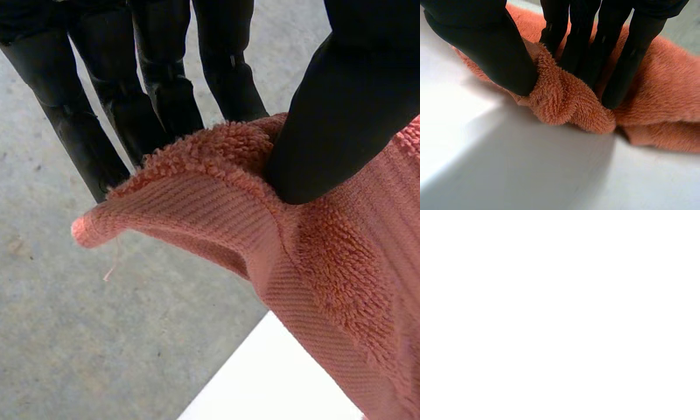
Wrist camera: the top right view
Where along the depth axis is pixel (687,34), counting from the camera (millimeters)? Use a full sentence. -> Pixel (687,34) sits 523 mm from the camera.
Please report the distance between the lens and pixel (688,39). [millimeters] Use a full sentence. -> Measured from the camera, pixel (688,39) is 528 mm away.
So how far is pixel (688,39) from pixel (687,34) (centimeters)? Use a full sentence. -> Taking depth into account, pixel (688,39) and pixel (687,34) are 1.5 cm apart.
